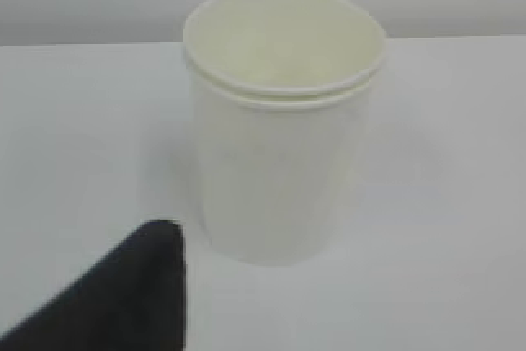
The cup at column 283, row 126 lies ahead of the gripper tips, along the gripper axis, by 5.2 inches.
The side offset from the fingertips to the cup at column 283, row 126 works out to 1.2 inches to the left.
